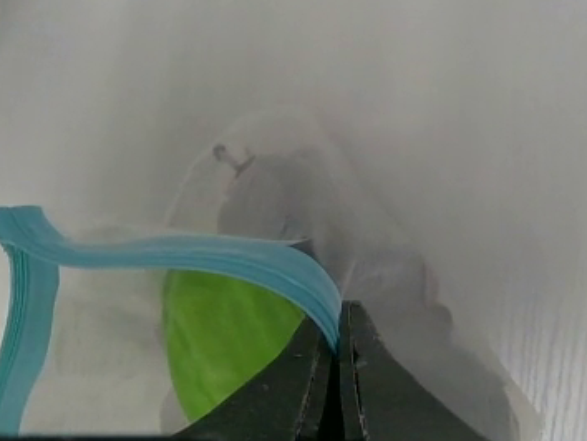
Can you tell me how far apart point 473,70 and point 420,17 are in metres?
0.042

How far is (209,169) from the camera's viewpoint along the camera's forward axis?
1.157 ft

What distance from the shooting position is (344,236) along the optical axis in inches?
13.02

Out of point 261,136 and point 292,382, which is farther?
point 261,136

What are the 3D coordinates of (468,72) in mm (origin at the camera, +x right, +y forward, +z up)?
(95, 346, 81)

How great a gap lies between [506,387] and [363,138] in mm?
149

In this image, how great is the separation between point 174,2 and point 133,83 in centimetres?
5.2

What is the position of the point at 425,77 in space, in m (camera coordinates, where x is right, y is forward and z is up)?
(0.072, 0.349, 0.078)

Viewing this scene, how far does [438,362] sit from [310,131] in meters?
0.139

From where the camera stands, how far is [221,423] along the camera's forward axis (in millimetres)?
82

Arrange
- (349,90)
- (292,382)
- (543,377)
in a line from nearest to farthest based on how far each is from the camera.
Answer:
(292,382) < (543,377) < (349,90)

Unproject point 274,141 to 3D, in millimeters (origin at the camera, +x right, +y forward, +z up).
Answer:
(-10, 353, 42)

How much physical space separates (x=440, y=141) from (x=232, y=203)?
114 mm

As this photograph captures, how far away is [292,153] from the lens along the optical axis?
349 mm

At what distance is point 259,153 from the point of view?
350mm

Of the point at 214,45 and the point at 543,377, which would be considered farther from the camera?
the point at 214,45

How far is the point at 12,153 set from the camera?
1.233 feet

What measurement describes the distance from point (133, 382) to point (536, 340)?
200mm

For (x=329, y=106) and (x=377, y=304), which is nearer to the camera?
(x=377, y=304)

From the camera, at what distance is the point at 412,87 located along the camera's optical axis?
1.147 feet

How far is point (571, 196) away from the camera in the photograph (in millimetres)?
329

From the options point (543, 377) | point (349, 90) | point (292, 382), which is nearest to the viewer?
point (292, 382)

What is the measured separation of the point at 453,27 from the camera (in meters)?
0.351
